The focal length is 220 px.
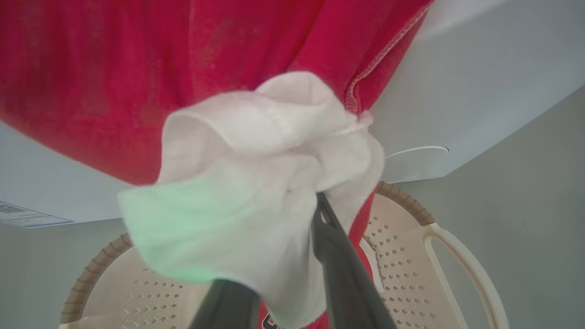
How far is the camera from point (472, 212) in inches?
13.17

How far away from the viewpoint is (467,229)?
32.2cm

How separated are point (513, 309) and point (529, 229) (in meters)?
0.129

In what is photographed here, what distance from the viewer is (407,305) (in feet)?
0.592

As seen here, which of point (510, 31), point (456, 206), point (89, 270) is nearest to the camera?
point (510, 31)

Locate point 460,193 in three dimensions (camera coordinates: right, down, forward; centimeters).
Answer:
(26.6, 5.4, 34.8)

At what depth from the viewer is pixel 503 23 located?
10.7cm

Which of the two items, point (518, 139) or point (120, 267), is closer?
point (120, 267)

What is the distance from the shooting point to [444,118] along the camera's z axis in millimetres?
187

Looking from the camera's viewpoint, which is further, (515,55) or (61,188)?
(61,188)

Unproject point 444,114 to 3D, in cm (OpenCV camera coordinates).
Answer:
(12.4, -3.8, 18.0)

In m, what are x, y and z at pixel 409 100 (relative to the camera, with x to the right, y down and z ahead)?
(0.082, -0.042, 0.155)

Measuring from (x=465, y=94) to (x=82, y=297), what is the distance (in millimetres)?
331

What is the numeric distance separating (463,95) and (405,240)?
0.384ft

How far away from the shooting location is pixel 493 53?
0.412 ft

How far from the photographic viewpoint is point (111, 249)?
6.85 inches

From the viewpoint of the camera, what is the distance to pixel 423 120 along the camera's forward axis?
0.600 ft

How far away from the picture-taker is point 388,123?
6.94 inches

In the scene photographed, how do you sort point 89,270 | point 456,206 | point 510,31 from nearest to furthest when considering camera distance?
point 510,31 < point 89,270 < point 456,206

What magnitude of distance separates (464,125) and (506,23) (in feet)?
0.383

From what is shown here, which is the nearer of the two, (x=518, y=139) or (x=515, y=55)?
(x=515, y=55)

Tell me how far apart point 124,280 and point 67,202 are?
0.368 ft

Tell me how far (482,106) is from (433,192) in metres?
0.203
